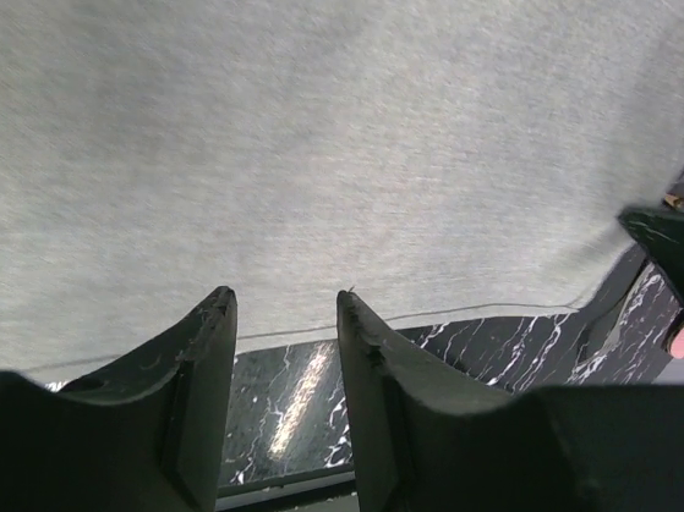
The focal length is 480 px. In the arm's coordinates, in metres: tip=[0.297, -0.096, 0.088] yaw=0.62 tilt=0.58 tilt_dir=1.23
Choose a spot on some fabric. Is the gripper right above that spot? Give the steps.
Fabric: pixel (414, 122)
Where the gripper would land: (207, 198)
Error right in the image ≈ 0.109 m
Error up in the image ≈ 0.020 m
Image right, in the arm's axes = (cos(yaw), sin(yaw)) = (cos(0.62), sin(0.62)) = (0.814, 0.581)
Image up, in the arm's axes = (-sin(yaw), cos(yaw)) = (-0.581, 0.814)
Move = error right × image right + error up × image up = 0.109 × (0.814, 0.581) + 0.020 × (-0.581, 0.814) = (0.077, 0.080) m
Target = tip + move = (0.297, -0.096) + (0.077, 0.080) = (0.374, -0.016) m
Length of the move = √(0.077² + 0.080²) = 0.111 m
Lined up (within 0.02 m)? 0.111 ≥ 0.02, so no
